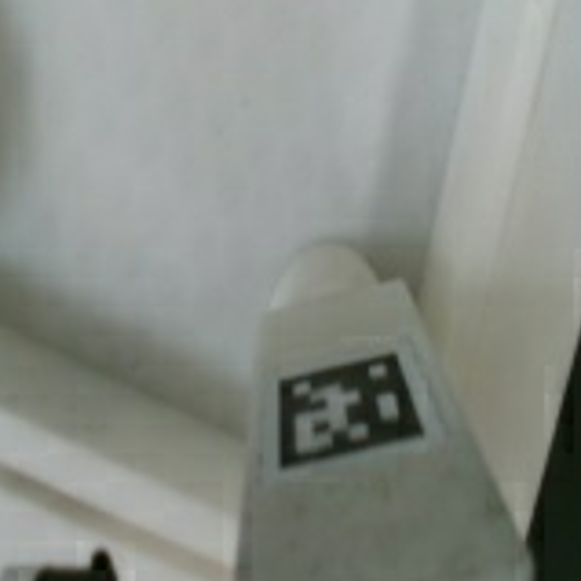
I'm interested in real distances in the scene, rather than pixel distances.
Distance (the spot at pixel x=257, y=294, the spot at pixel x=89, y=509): 1.8 in
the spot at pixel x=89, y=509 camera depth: 4.8 in
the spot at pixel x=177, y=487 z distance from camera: 4.8 in
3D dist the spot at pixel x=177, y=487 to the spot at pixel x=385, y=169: 2.5 in
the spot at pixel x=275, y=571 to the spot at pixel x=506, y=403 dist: 3.0 in
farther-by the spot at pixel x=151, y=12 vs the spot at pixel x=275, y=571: 2.8 in
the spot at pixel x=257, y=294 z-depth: 5.6 in
